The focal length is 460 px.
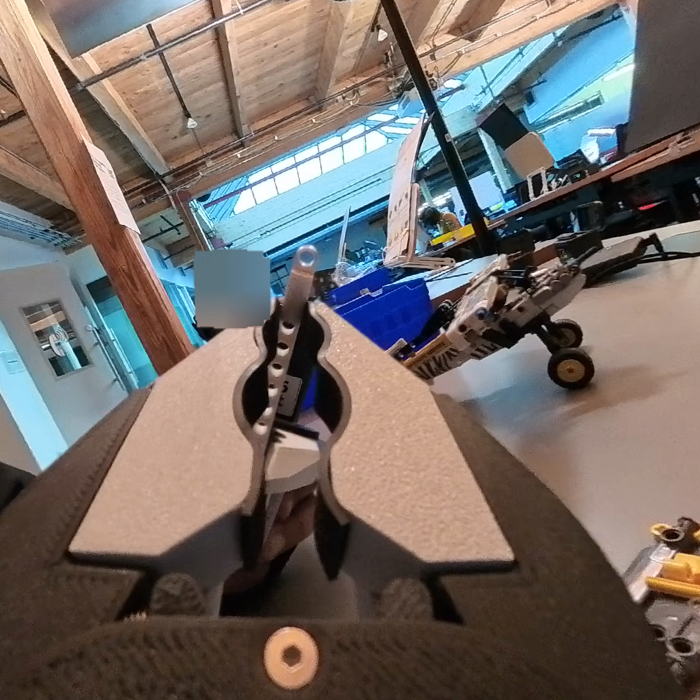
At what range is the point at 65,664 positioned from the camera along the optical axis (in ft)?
0.152

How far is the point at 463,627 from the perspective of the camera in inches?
2.34

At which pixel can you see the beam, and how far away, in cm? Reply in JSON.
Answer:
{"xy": [295, 306], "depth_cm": 13.4}

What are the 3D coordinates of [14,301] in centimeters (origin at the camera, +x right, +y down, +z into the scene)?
(-338.4, -48.9, 416.0)

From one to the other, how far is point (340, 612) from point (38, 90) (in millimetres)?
2435

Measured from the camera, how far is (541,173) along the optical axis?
115.50 inches

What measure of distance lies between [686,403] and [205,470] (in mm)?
308

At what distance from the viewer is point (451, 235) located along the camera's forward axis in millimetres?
4731

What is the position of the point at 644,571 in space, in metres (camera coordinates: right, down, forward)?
(0.108, 0.083, 0.188)

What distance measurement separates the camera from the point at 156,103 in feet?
15.335

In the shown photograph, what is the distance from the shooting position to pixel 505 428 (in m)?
0.356

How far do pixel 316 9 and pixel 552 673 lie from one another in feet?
18.615

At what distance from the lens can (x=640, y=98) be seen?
0.513 metres

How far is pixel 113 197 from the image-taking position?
76.80 inches

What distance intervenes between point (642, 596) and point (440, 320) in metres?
0.277
